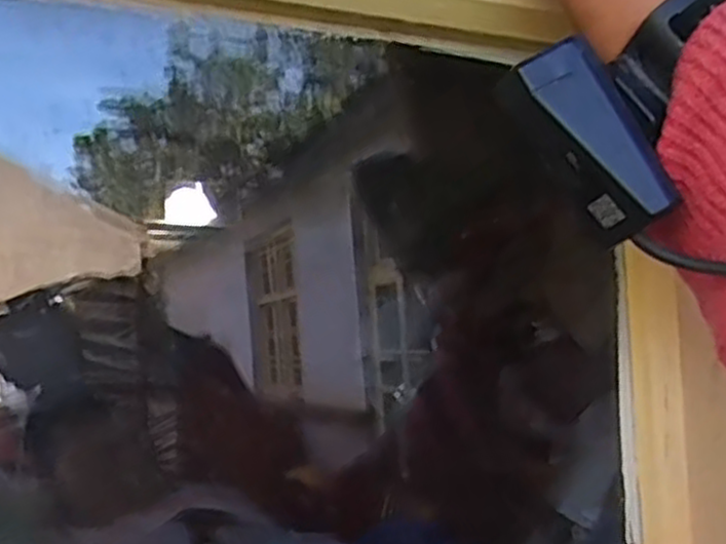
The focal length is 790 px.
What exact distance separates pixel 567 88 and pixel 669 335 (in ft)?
0.50

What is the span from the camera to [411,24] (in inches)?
13.10

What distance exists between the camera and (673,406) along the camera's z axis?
1.158ft

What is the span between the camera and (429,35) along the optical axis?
34.0 centimetres

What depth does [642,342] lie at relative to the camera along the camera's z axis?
1.200 ft

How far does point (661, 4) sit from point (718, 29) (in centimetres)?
2.3

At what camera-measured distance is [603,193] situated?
0.26m

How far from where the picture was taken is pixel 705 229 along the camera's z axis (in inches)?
10.46

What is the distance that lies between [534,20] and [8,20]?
0.20 m

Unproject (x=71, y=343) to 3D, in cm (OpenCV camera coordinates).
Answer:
(-20.5, 5.2, 58.3)

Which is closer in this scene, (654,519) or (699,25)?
(699,25)

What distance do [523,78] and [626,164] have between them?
0.04m

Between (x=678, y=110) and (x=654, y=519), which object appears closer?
(x=678, y=110)

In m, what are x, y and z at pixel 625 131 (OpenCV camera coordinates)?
(0.089, -0.048, 0.264)

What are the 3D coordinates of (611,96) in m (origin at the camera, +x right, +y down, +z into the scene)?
(0.085, -0.060, 0.266)

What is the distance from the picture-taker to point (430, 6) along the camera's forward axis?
330 mm

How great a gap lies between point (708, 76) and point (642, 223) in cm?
5.2

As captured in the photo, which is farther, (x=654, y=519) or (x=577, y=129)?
(x=654, y=519)

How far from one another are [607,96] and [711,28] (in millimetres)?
39

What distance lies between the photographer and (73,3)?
29.5 centimetres

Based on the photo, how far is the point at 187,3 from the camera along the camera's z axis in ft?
1.01
